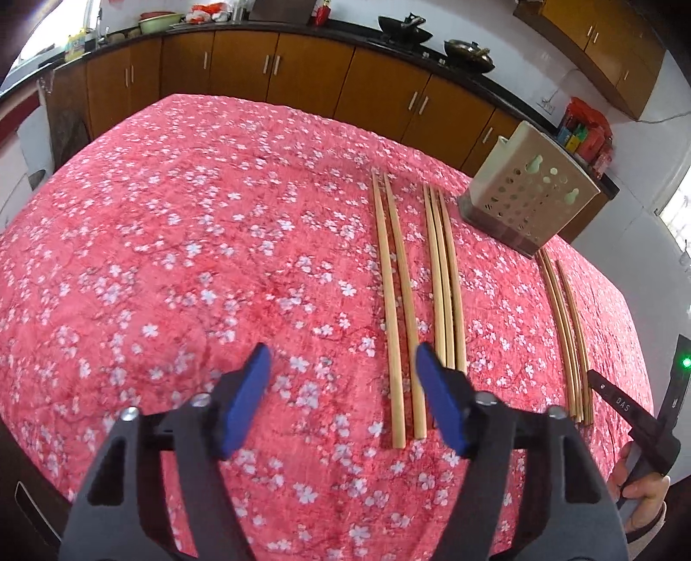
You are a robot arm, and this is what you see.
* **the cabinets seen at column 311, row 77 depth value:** 100 cm.
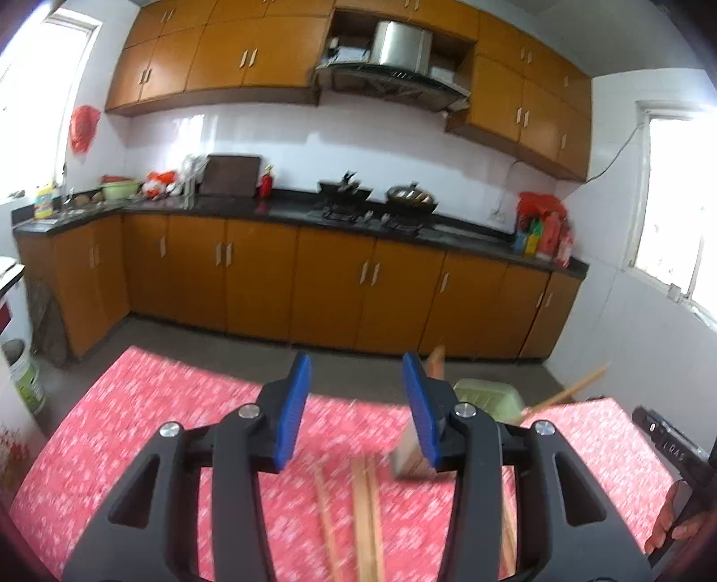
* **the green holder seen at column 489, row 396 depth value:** 30 cm.
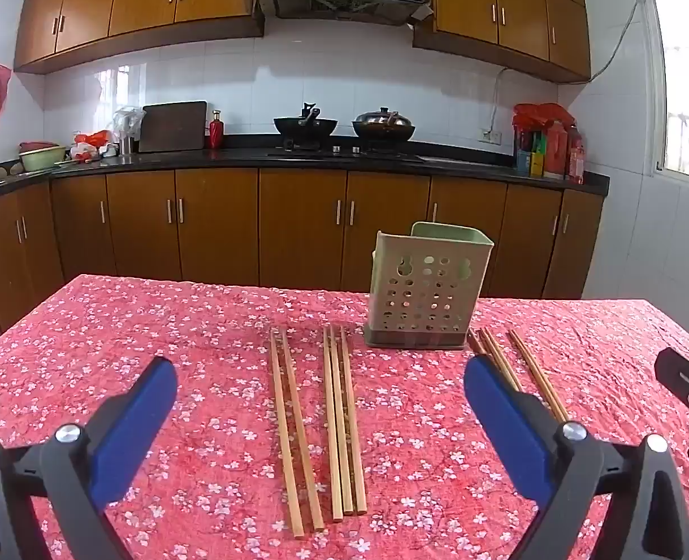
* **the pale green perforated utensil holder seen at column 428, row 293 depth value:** 38 cm.
